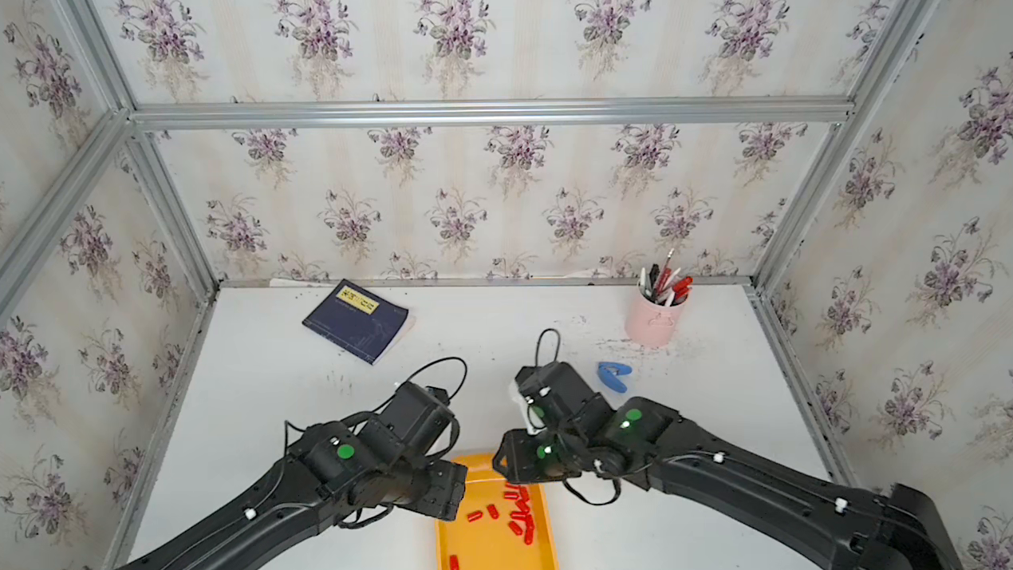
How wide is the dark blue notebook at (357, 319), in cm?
12.8
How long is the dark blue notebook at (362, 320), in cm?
18.1
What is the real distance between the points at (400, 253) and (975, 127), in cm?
93.8
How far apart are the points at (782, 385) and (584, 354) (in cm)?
36.4
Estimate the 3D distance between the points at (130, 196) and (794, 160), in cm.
117.6
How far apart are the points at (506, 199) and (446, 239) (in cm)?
15.1
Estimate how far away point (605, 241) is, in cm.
120.9
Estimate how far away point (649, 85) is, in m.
0.965
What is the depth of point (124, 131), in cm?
92.5
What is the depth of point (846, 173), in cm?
102.2
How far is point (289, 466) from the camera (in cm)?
51.2
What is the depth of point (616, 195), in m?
1.127
